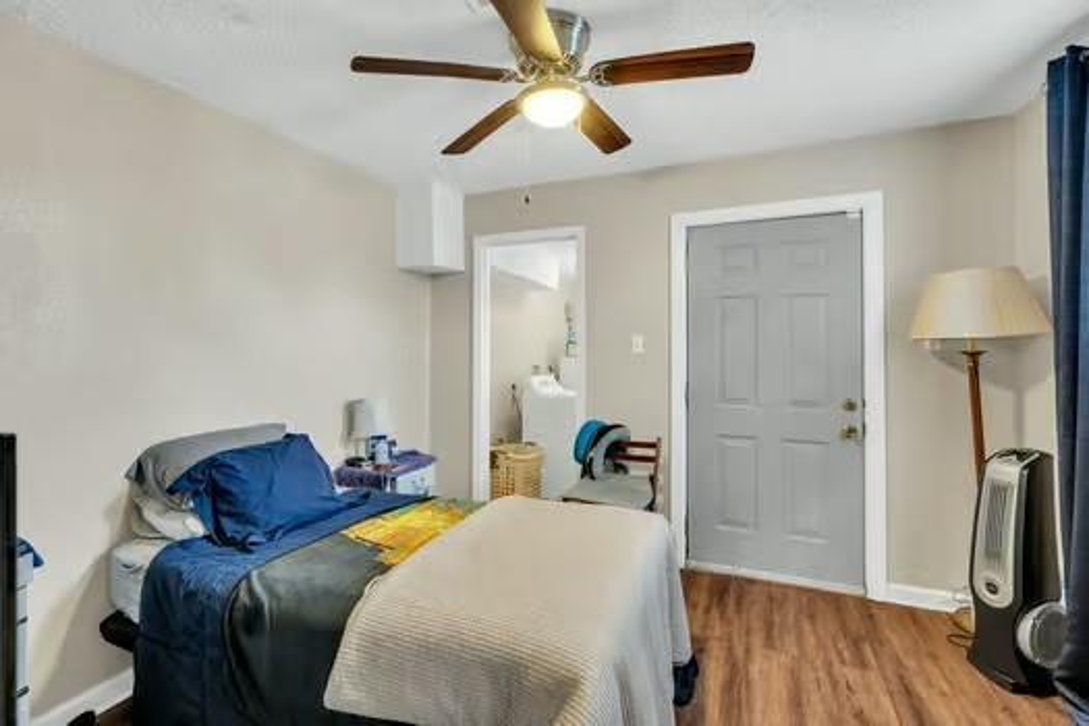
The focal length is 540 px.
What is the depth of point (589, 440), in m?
3.21
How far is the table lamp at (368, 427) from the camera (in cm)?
317.6
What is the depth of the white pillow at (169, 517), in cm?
202.3
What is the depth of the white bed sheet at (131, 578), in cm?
197.8
